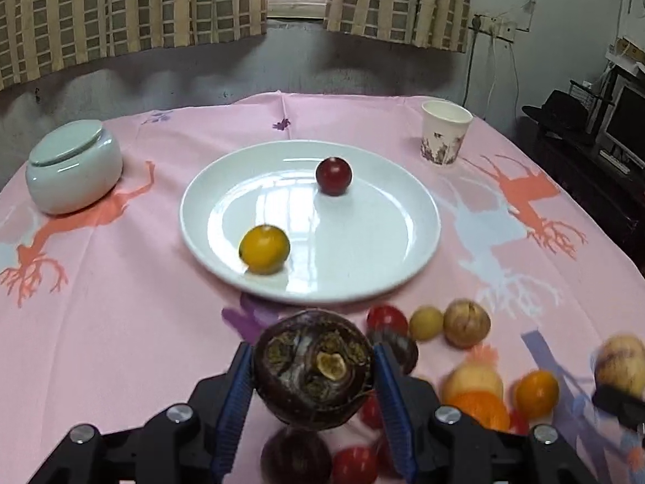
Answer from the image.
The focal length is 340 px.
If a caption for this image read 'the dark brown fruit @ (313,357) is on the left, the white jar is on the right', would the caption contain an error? yes
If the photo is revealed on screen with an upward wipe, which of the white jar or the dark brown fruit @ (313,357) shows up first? the dark brown fruit
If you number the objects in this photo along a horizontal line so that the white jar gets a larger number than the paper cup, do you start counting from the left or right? right
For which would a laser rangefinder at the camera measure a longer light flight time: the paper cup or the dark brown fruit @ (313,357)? the paper cup
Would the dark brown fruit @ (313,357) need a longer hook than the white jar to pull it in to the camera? no
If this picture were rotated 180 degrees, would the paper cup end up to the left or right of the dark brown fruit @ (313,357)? left
